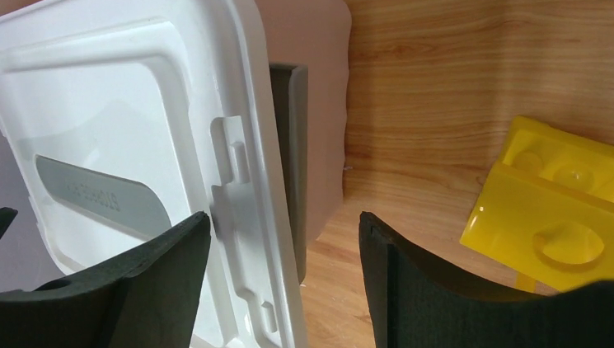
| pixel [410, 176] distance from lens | 10.3 inches |
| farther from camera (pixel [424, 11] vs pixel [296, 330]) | Pixel [424, 11] |
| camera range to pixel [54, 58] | 7.1 inches |
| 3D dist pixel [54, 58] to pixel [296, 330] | 7.2 inches |
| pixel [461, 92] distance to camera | 8.8 inches |
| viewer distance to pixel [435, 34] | 8.7 inches |
